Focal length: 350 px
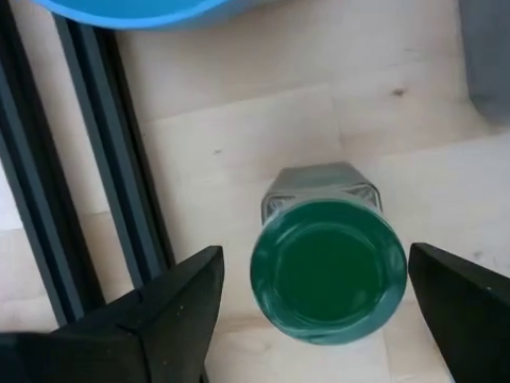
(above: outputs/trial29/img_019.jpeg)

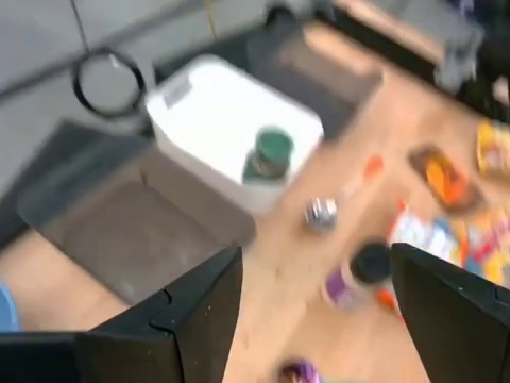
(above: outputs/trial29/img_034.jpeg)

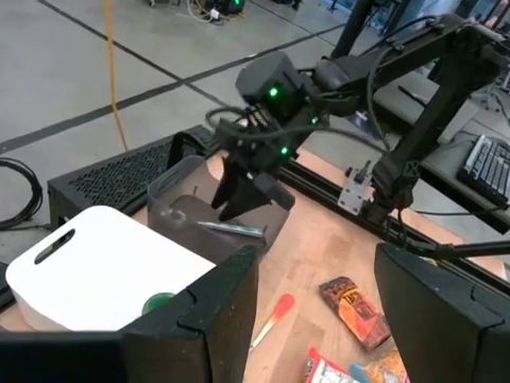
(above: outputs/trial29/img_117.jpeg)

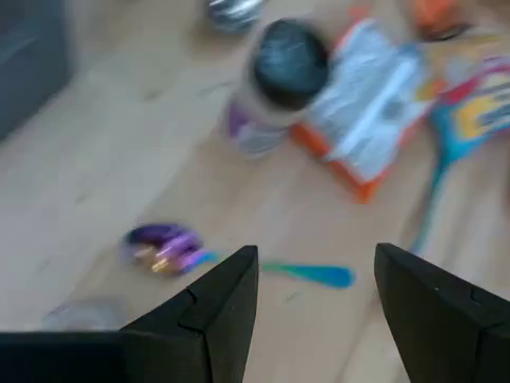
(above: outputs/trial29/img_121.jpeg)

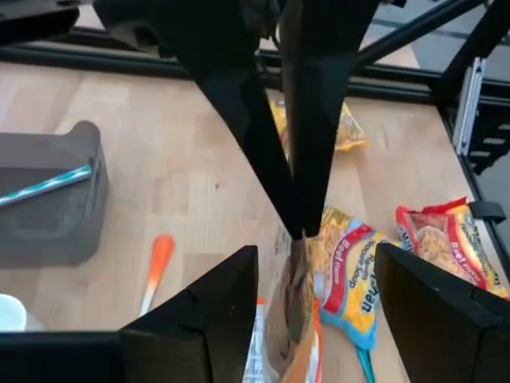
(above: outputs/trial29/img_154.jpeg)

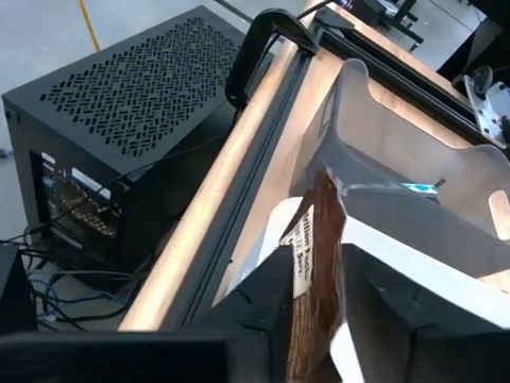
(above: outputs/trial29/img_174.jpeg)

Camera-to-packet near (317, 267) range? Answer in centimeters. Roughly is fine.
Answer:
11
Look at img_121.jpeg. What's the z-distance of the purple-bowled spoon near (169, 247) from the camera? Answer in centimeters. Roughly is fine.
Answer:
22
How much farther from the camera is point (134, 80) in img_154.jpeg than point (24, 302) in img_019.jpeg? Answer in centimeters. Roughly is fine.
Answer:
30
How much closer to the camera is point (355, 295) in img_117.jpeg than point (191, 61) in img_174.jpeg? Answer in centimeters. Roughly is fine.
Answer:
22
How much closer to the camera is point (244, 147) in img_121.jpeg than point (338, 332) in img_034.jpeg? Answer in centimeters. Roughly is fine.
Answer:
14
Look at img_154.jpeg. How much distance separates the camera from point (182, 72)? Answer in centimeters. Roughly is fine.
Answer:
53
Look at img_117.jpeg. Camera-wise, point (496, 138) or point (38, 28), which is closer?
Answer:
point (496, 138)
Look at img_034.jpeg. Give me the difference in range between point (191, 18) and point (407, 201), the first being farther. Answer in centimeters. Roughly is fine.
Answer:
159
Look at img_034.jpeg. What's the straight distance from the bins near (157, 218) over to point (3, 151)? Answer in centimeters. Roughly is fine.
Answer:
133
